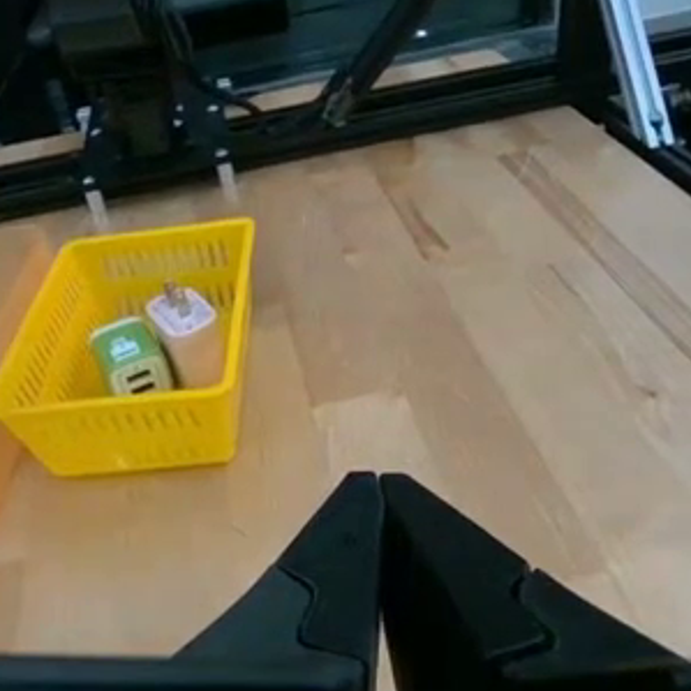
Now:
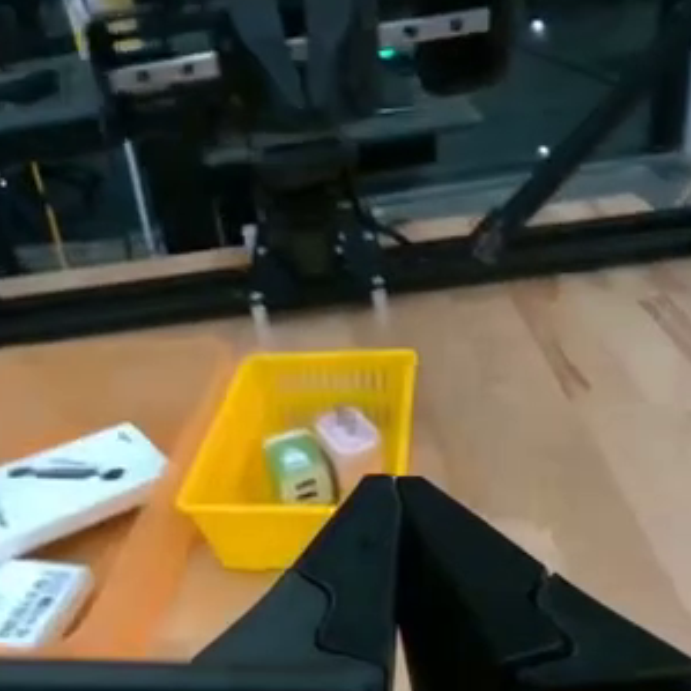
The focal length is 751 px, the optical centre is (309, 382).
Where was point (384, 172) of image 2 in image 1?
[235, 43]
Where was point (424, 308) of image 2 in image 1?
[275, 181]
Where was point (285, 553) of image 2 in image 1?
[117, 453]
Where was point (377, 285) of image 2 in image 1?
[222, 159]
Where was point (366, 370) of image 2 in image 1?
[200, 246]
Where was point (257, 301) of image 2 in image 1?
[90, 186]
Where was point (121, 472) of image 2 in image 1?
out of view
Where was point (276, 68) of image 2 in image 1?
out of view
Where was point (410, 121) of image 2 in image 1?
out of view
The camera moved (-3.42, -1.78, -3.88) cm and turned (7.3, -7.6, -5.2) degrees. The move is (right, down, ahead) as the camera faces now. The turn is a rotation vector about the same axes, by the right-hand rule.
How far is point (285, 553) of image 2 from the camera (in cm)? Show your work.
Same point in image 1: (117, 453)
Lens distortion: small
With the camera's turn undone = (117, 453) rotated by (-7.3, 7.6, 5.2) degrees = (208, 535)
Parallax in x = 208 - 285 = -77 px
Pixels from centre = 208 - 309 = -101 px
Depth = (focal length * move right - pixels from centre * move ahead) / parallax = (751 * (-3.42) - (-101) * (-3.88)) / (-77) = (-2568.42 - 391.88) / (-77) = -2960.3 / (-77) = 38.4 cm
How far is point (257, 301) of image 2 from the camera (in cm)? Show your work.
Same point in image 1: (90, 186)
Lens distortion: small
With the camera's turn undone = (90, 186) rotated by (-7.3, 7.6, 5.2) degrees = (212, 276)
Parallax in x = 212 - 257 = -45 px
Pixels from centre = 212 - 309 = -97 px
Depth = (focal length * move right - pixels from centre * move ahead) / parallax = (751 * (-3.42) - (-97) * (-3.88)) / (-45) = (-2568.42 - 376.36) / (-45) = -2944.78 / (-45) = 65.4 cm
